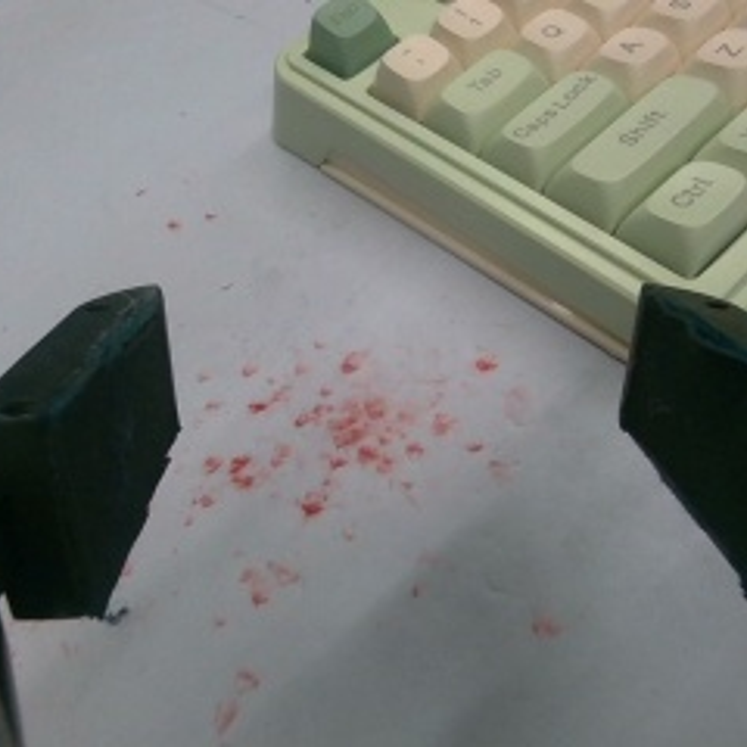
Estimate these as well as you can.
If the robot visits the Ctrl key at x=701, y=210 first and then the green key at x=353, y=38, which way does it travel between them, right or left? Answer: left
If the gripper ignored the item closer to the image's bottom edge, which of the green key at x=353, y=38 or the Ctrl key at x=701, y=210 would it pick? Answer: the green key
If a detector's box for the green key at x=353, y=38 landed squarely on the Ctrl key at x=701, y=210, is the box displaced to the right or left of where it belongs? Answer: right
